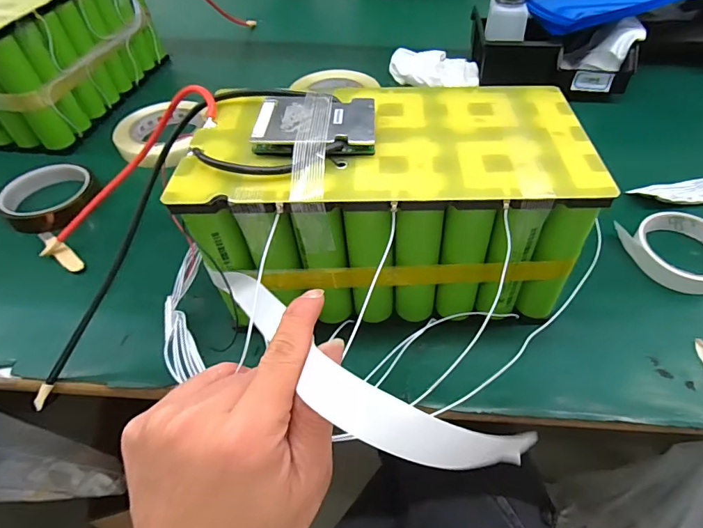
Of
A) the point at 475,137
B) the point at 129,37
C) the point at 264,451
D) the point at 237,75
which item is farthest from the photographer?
the point at 237,75

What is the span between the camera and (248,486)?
0.559 feet

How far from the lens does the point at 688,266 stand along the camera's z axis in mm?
375

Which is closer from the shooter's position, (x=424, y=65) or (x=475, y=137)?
(x=475, y=137)

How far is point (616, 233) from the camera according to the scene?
1.284 feet

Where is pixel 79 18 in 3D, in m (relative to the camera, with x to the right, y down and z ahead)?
(-0.327, -0.301, 0.552)

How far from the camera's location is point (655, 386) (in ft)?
1.005

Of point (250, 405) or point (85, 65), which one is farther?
point (85, 65)

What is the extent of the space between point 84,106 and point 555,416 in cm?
64.4

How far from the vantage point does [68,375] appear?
0.360m

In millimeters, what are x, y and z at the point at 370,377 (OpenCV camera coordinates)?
(16, 82, 312)

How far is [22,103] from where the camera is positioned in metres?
0.527

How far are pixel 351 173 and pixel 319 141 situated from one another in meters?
0.029

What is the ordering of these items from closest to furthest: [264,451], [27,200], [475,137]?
[264,451] → [475,137] → [27,200]

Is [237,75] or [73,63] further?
[237,75]

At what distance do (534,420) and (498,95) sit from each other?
0.253 metres

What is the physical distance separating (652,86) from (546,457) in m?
0.625

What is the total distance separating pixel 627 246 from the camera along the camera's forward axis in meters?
0.383

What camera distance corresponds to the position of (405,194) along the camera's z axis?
0.257 m

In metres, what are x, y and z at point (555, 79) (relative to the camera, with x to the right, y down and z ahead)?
(0.279, -0.253, 0.546)

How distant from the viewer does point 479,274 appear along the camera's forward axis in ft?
0.990

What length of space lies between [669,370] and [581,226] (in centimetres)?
15.0

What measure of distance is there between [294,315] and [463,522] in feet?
0.979
